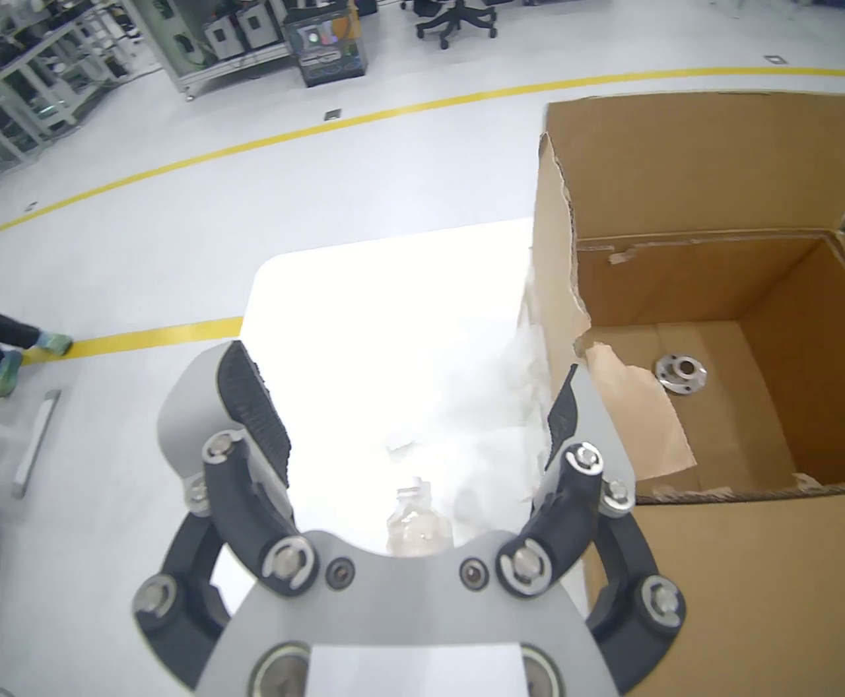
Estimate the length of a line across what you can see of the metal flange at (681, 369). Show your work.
Physical size: about 4.8 cm
Endpoints: (678, 394), (683, 355)
Size in the image = sqrt((683 - 678)^2 + (394 - 355)^2) = 39 px
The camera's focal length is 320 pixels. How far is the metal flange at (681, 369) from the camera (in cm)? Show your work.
Distance from the camera = focal length * physical size / size in the image = 320 * 4.8 / 39 = 39.4 cm
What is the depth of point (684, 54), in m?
1.853
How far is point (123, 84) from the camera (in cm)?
318.3
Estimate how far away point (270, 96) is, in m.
2.306
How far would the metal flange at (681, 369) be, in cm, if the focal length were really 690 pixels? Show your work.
Distance from the camera = focal length * physical size / size in the image = 690 * 4.8 / 39 = 84.9 cm
